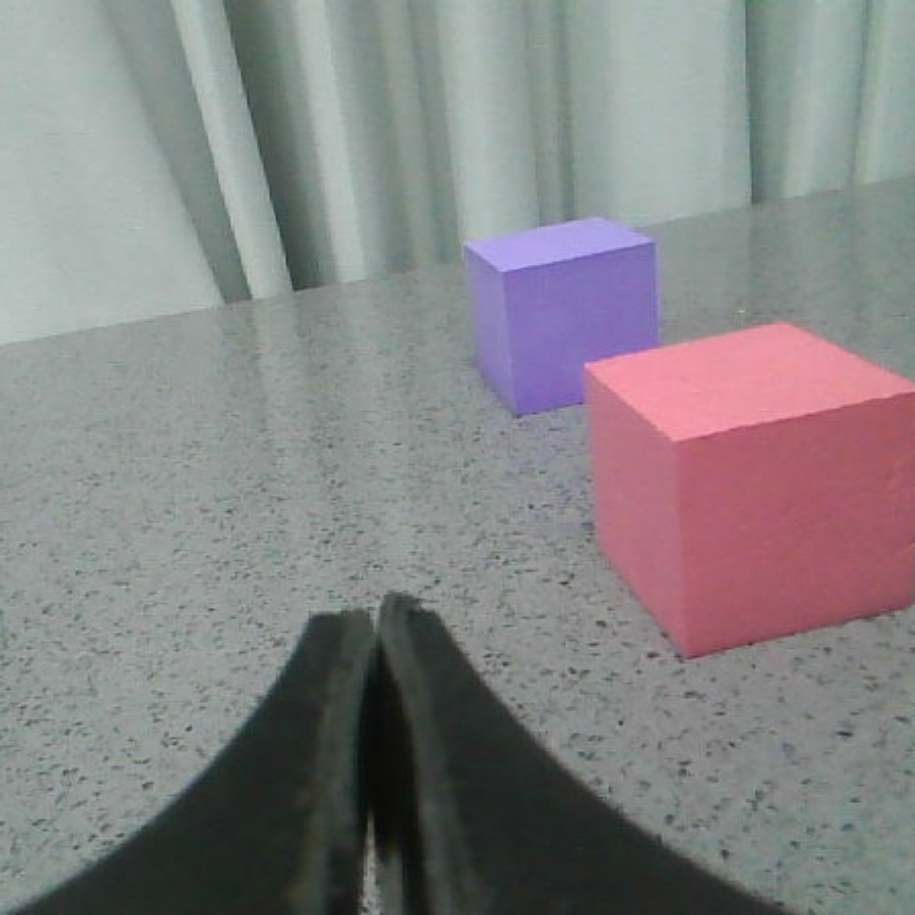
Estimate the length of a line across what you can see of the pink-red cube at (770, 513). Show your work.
Real span ≈ 8.2 cm
Opposite edges: (733, 331), (795, 631)
Span in the image = √((795 − 733)² + (631 − 331)²) = 306 px
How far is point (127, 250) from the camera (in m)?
0.618
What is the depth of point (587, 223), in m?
0.424
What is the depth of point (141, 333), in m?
0.600
